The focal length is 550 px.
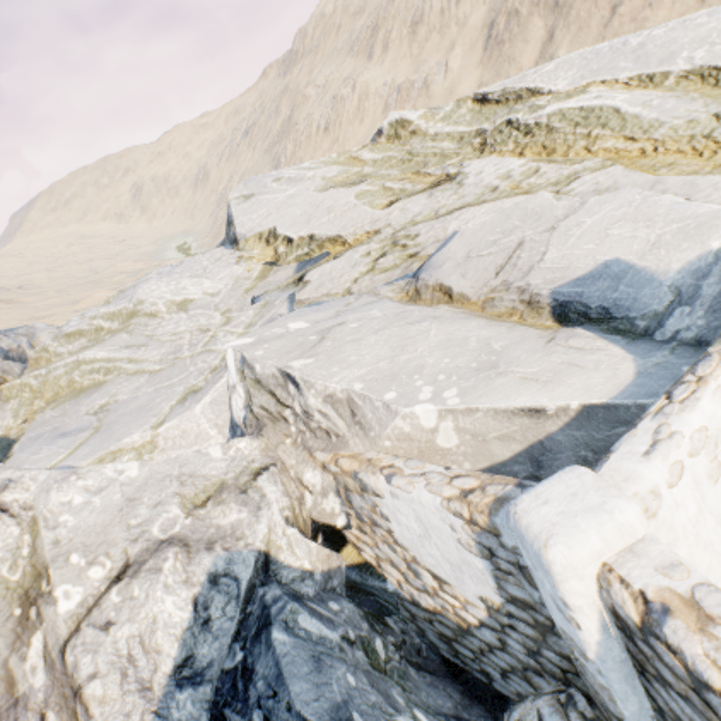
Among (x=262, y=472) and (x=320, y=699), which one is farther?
(x=262, y=472)

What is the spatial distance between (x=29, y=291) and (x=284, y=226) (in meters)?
65.8

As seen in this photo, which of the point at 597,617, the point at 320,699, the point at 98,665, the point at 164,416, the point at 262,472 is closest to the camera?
the point at 597,617

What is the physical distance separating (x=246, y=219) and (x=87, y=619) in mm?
11632

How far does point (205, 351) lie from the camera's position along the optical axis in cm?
1131

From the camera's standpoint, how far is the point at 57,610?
580 centimetres

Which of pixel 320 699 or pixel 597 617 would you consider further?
pixel 320 699

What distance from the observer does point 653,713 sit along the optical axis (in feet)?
13.2

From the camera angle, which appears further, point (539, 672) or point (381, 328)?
point (381, 328)

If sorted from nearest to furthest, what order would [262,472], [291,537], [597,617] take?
[597,617], [291,537], [262,472]

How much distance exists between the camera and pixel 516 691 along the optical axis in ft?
20.3

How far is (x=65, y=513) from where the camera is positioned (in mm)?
6385

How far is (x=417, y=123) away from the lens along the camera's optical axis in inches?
574

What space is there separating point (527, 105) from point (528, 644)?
38.6 ft

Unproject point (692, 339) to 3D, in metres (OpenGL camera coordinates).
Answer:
(3.78, 0.27, -6.30)

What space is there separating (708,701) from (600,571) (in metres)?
0.78

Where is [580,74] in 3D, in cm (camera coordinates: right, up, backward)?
(513, 673, -1233)

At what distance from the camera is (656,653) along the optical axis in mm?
3266

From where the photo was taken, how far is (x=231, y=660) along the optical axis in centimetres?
550

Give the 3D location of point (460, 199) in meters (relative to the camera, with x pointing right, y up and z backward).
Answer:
(2.13, 3.50, -11.48)

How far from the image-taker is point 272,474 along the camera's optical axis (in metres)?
6.62

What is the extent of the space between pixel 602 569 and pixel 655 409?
5.47 ft

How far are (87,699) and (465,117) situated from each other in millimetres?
14017
